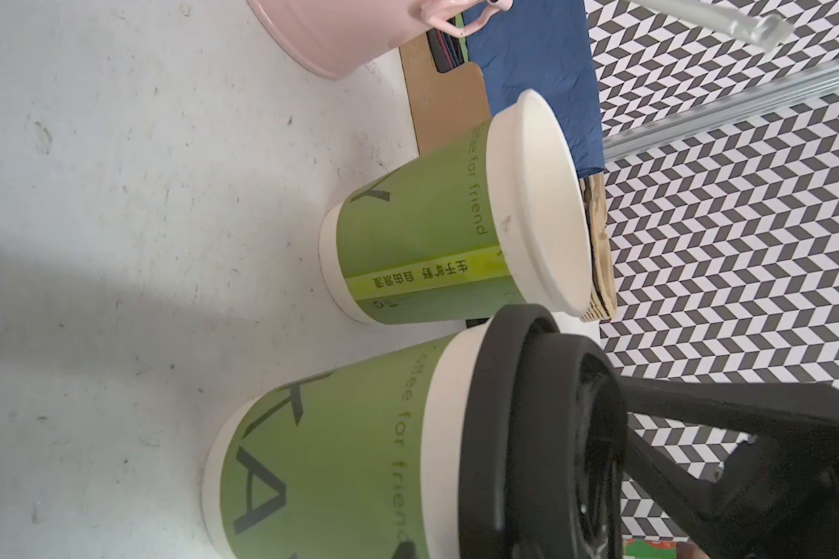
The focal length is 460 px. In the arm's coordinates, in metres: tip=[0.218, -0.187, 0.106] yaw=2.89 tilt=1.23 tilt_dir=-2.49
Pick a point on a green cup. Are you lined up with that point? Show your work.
Green cup: pixel (337, 478)
Where the gripper would land, going straight down: (164, 531)
Gap right in the picture: about 0.009 m
Gap up in the picture: about 0.015 m
Picture right, in the arm's axes = (cos(yaw), sin(yaw)) = (cos(2.89), sin(2.89)) = (-0.969, 0.249)
Picture up, in the arm's axes = (-sin(yaw), cos(yaw)) = (-0.249, -0.969)
Move = gap right * picture right + gap up * picture up = 0.009 * (-0.969, 0.249) + 0.015 * (-0.249, -0.969) = (-0.012, -0.012) m
Target = tip + move = (0.218, -0.187) + (-0.012, -0.012) = (0.206, -0.199) m
Distance to move = sqrt((-0.012)^2 + (-0.012)^2) = 0.017 m
Lined up (within 0.02 m)? 0.017 < 0.02, so yes
